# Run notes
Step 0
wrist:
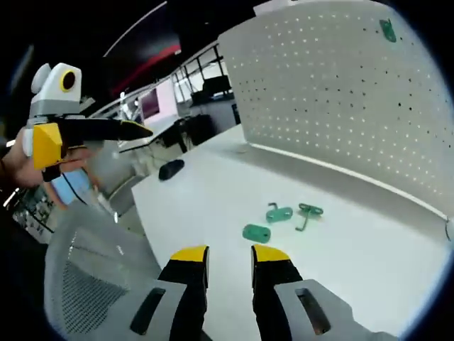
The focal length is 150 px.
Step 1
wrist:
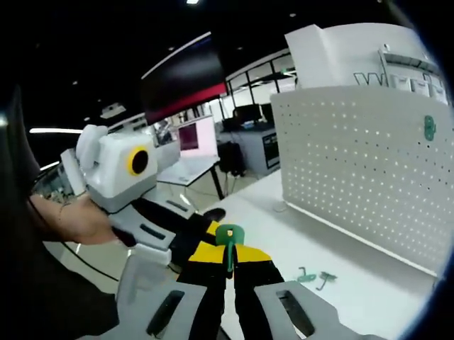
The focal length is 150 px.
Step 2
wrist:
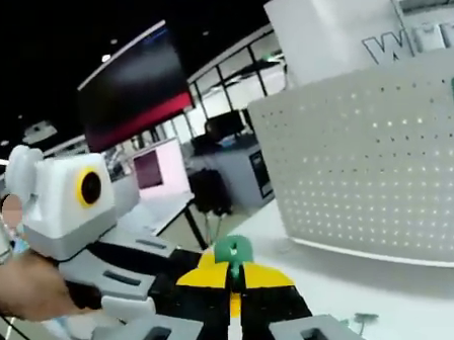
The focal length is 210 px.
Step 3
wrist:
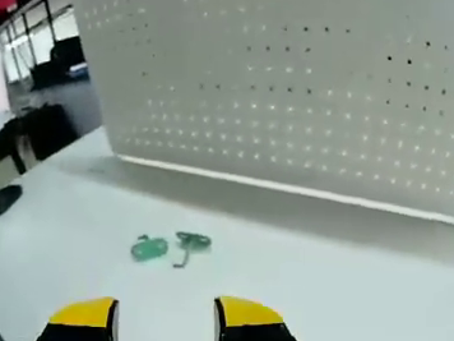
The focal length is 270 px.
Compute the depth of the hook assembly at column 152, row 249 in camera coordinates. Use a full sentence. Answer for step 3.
Judging by eye, the hook assembly at column 152, row 249 is 11.7 in from the camera.
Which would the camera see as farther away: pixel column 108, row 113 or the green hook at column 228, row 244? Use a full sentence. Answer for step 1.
Between pixel column 108, row 113 and the green hook at column 228, row 244, the greater distance from the camera belongs to pixel column 108, row 113.
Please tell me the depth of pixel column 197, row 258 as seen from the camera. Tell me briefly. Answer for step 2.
Pixel column 197, row 258 is at a depth of 5.9 in.
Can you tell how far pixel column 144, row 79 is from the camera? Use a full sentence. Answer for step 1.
The camera sees pixel column 144, row 79 at a depth of 26.5 in.
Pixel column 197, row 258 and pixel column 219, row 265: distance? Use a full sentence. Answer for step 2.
From pixel column 197, row 258 to pixel column 219, row 265 it is 1.9 in.
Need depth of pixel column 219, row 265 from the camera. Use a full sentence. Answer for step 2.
Seen from the camera, pixel column 219, row 265 lies at a depth of 4.2 in.
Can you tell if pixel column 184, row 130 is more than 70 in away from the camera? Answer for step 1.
nope
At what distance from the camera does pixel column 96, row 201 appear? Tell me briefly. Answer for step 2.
The depth at pixel column 96, row 201 is 5.2 in.
